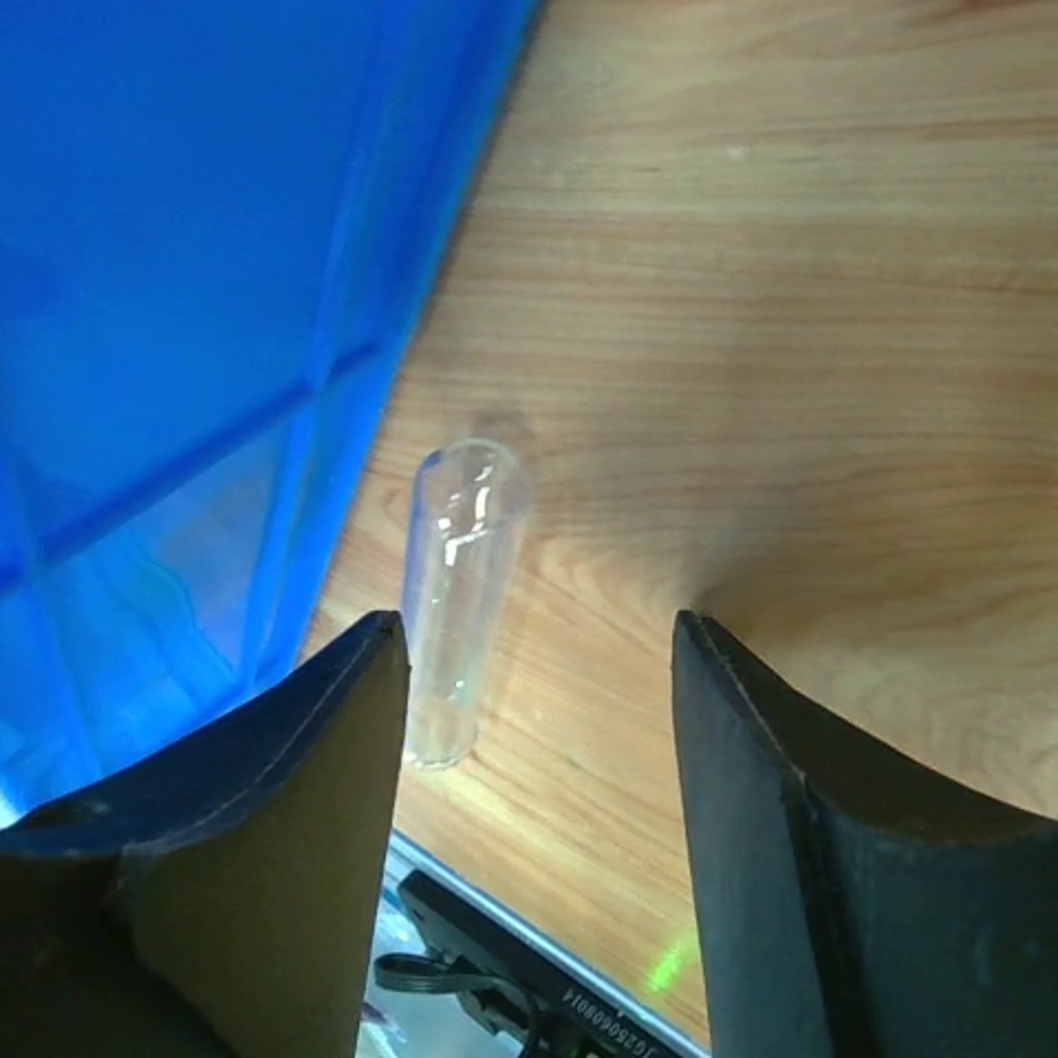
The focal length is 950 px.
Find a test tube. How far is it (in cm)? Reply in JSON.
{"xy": [474, 497], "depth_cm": 15.9}
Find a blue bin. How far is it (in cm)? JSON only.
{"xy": [31, 232], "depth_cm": 7.6}
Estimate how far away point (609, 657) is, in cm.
17.5
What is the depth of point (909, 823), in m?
0.070
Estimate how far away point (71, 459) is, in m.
0.105
